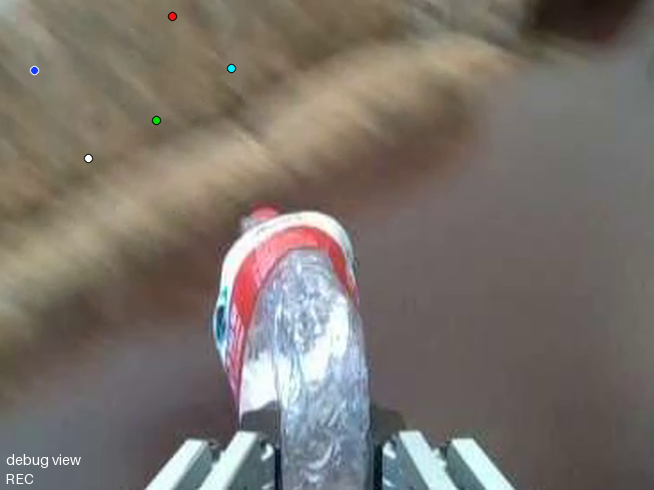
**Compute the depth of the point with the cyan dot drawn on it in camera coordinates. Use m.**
1.41m

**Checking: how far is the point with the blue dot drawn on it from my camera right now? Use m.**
1.31m

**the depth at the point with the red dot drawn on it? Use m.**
1.38m

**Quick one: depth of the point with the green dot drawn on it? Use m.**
1.36m

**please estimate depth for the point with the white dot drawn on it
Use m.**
1.33m

